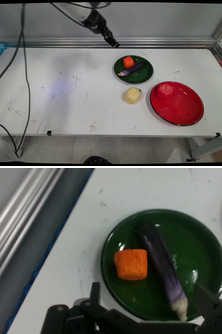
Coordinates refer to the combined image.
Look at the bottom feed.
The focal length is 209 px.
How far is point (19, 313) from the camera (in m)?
0.399
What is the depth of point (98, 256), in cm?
42.7
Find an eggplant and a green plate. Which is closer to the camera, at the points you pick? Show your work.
Eggplant: pixel (161, 264), depth ≈ 37.7 cm
Green plate: pixel (196, 237), depth ≈ 41.6 cm
Comparison: 37.7 < 41.6
Closer: eggplant
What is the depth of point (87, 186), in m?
0.496
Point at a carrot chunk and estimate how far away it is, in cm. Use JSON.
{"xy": [131, 264], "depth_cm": 37.4}
